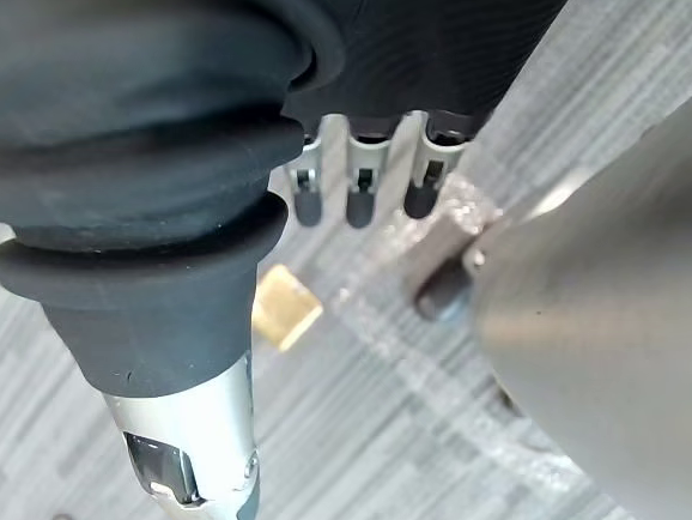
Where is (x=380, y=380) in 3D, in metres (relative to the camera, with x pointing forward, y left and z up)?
(0.586, -0.056, -0.200)

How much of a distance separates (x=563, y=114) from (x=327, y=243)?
40.2cm

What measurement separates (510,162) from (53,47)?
23.52 inches

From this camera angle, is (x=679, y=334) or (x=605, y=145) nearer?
(x=679, y=334)

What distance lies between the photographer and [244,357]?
0.08 m

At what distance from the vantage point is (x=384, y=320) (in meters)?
0.58

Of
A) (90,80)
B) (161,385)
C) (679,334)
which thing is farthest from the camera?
(679,334)

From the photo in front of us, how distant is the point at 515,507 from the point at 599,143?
0.57 m

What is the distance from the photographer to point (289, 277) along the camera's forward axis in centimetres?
60.6

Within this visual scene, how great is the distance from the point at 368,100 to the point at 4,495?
1.16 meters

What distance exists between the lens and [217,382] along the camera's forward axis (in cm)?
7.0

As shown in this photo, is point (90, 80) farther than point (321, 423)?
No

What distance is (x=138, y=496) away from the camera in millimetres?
680

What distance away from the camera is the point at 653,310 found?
0.11 m

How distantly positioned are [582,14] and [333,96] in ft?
2.11

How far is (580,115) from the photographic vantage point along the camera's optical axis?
1.747 feet

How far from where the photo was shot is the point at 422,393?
0.57 m

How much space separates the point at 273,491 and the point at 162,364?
2.289 feet

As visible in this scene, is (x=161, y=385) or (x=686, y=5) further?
(x=686, y=5)

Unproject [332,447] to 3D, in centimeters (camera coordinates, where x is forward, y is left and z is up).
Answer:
(60.3, 2.4, -32.2)

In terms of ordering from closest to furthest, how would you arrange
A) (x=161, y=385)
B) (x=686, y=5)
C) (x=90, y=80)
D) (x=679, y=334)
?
(x=90, y=80), (x=161, y=385), (x=679, y=334), (x=686, y=5)

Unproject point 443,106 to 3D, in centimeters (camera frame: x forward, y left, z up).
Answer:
(8.3, -2.2, 3.5)

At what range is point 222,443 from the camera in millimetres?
77
